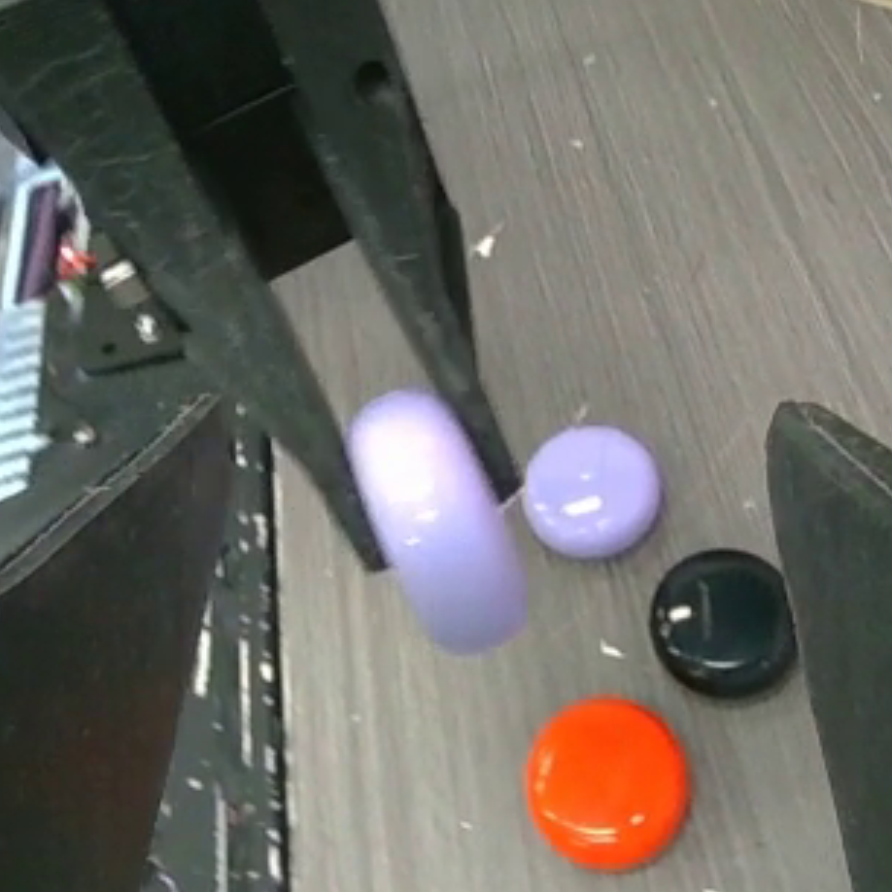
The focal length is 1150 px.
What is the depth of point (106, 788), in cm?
10.6
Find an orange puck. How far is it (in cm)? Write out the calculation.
Location: (607, 771)
Endpoints: (607, 698), (607, 870)
Apparent size = 870 - 698 = 172 px
True size ≈ 4.8 cm
Depth = focal length × true size / apparent size = 1150 × 4.8 / 172 = 32.1 cm
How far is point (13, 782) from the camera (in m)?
0.087
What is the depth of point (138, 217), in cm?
20.1
